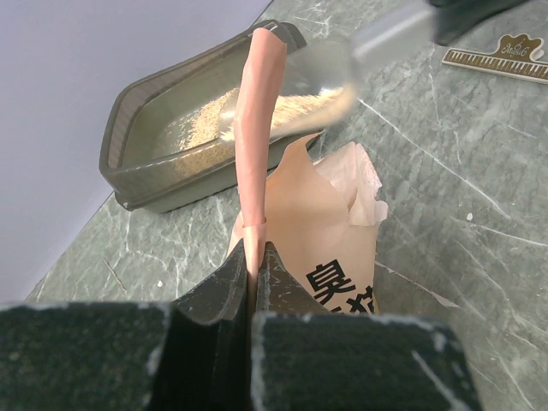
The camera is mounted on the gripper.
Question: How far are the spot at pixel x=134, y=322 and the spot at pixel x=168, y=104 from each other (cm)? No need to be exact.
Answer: roughly 67 cm

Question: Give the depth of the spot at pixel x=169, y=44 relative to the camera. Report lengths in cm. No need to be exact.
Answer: roughly 66 cm

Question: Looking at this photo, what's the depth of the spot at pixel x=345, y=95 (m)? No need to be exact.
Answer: roughly 0.22 m

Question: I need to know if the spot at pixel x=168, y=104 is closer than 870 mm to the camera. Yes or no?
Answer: yes

